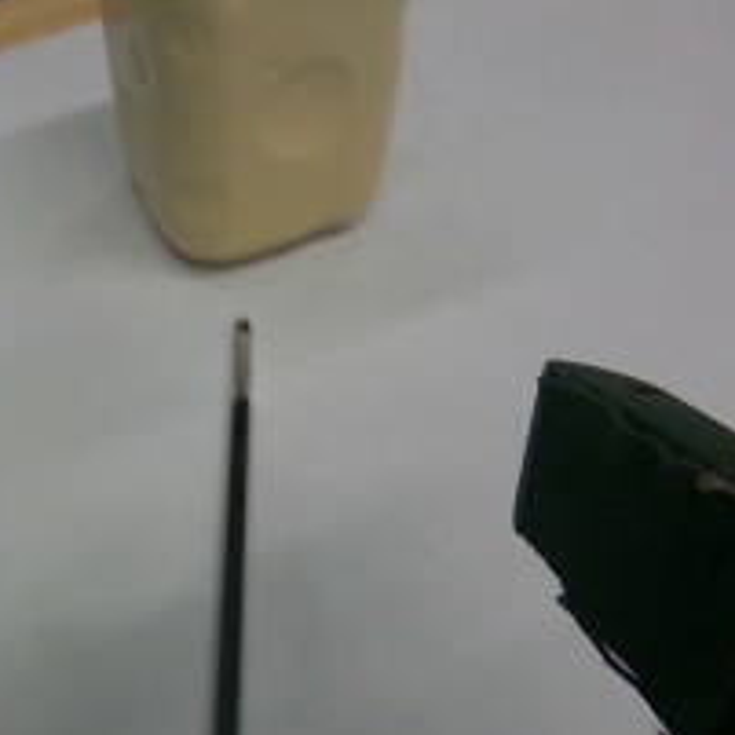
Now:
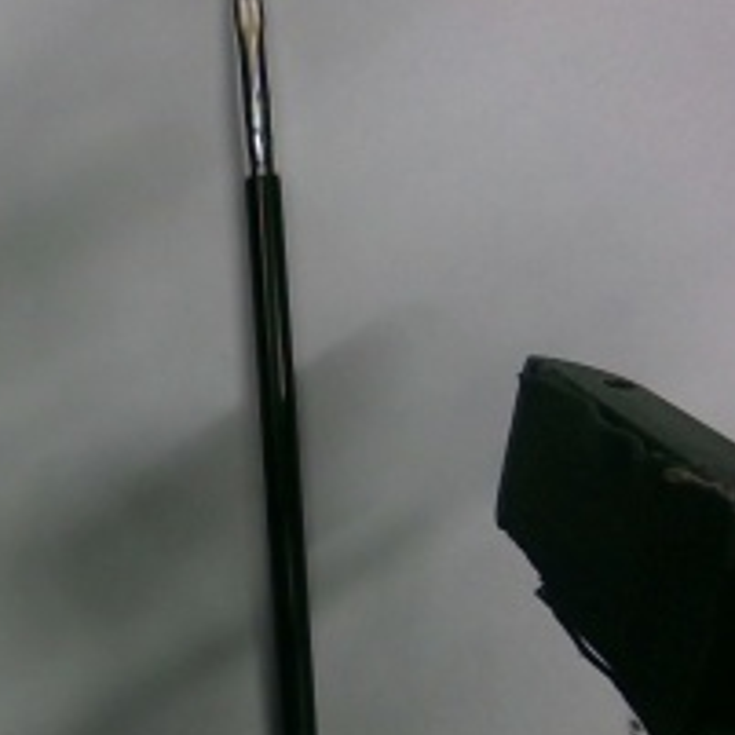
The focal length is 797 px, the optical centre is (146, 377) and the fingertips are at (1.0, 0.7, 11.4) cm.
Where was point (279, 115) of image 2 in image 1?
[258, 380]
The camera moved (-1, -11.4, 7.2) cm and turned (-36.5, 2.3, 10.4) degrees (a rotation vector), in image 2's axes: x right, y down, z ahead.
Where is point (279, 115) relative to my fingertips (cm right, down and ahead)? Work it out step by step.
In image 1: (258, 380)
Lens distortion: small
Corrected for the turn = (258, 380) rotated by (36.5, -2.3, -10.4) degrees = (191, -228)
Shift in y = -228 - 115 = -343 px
Pixels from centre = -228 - 377 = -605 px
Depth = (focal length × move down - pixels from centre × move ahead) / shift = (797 × (-11.4) - (-605) × 7.2) / (-343) = (-9085.8 - (-4356)) / (-343) = -4729.8 / (-343) = 13.8 cm
Right of the camera = (x - centre x) × depth / focal length = (279 - 146) × 13.8 / 797 = 2.3 cm
Down from the camera = (y - centre y) × depth / focal length = (115 - 377) × 13.8 / 797 = -4.5 cm
From the fingertips = (right, down, depth) - fingertips = (2.3, -4.5, 13.8) - (1.0, 0.7, 11.4) = (1.3, -5.2, 2.4) cm
Between the fingers? no
